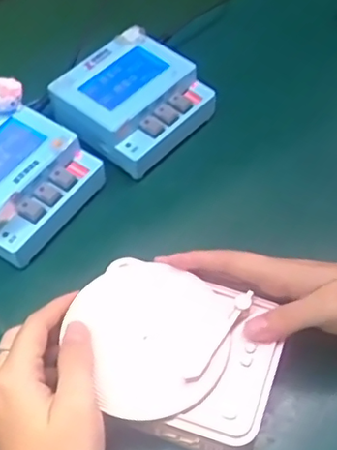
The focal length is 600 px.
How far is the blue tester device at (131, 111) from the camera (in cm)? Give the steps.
Endpoints: (87, 144), (187, 58)
Actual span ~ 11.1 cm
Span in pixels = sqrt((187 - 87)**2 + (144 - 58)**2) = 132 px
Distance = focal length * actual span / span in pixels = 600 * 11.1 / 132 = 50.5 cm
